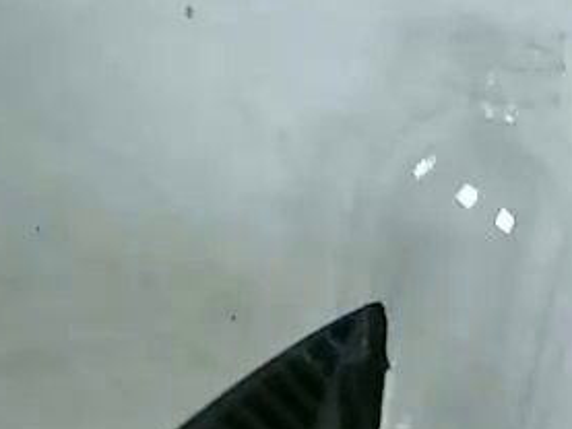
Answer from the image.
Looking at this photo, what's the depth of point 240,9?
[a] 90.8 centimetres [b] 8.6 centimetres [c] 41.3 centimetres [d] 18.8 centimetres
d
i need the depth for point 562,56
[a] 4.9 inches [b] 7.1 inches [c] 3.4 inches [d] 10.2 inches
b
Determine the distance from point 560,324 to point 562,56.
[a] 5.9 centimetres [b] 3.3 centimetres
a
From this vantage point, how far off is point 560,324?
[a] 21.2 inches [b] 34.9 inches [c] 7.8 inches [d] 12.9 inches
c
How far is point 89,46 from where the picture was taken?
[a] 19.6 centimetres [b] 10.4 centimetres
a
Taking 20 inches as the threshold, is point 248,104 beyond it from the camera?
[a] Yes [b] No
b
